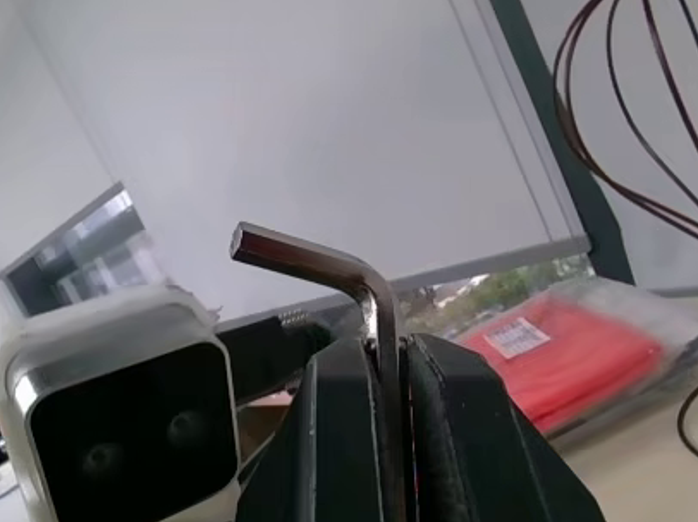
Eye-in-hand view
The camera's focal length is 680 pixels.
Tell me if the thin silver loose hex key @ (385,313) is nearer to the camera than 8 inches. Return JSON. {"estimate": true}
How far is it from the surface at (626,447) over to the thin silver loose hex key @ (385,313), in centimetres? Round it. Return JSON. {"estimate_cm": 42}
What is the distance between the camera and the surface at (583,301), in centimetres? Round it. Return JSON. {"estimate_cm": 60}
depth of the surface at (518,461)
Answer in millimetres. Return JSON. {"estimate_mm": 67}
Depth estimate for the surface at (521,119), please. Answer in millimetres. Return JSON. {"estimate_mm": 1011}
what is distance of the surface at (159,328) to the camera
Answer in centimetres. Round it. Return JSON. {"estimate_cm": 14}
